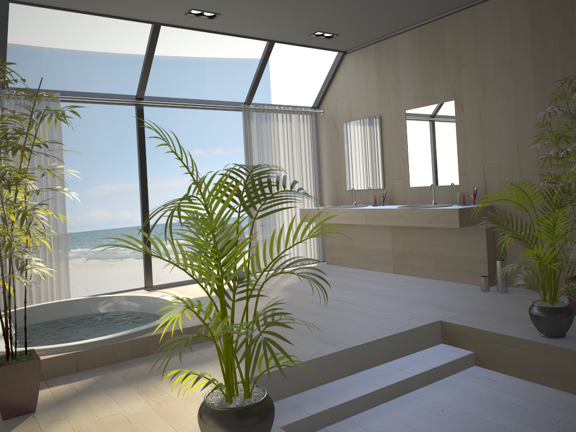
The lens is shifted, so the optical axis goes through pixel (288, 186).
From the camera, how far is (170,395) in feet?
8.42

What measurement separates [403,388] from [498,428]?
1.99 feet

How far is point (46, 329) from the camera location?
3956 mm

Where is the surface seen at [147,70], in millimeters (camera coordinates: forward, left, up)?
(5279, 1488, 1231)

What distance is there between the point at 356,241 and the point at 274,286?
1362 millimetres

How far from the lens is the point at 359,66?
6.20 meters

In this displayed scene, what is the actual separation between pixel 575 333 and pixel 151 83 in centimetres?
1463

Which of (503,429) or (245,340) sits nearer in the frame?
(245,340)

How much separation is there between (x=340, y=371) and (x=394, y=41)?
3.94 metres

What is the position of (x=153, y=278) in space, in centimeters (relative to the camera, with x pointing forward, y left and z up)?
(1564, 421, -289)

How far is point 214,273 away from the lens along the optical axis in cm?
180

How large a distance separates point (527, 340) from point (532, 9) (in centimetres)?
289

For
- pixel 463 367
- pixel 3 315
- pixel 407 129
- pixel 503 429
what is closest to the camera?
pixel 503 429

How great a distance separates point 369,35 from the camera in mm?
5760

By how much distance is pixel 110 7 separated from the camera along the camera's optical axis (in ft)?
14.7

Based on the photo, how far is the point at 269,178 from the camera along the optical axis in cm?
215

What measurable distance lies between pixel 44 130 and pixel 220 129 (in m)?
11.8

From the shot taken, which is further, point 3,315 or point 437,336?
point 3,315

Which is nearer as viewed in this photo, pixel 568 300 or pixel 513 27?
pixel 568 300

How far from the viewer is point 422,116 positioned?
17.8 feet

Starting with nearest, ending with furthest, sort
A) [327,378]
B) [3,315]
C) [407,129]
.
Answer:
[327,378], [3,315], [407,129]

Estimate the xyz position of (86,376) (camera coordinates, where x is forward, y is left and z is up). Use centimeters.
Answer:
(291, 118, -111)

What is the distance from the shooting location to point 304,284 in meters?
5.36
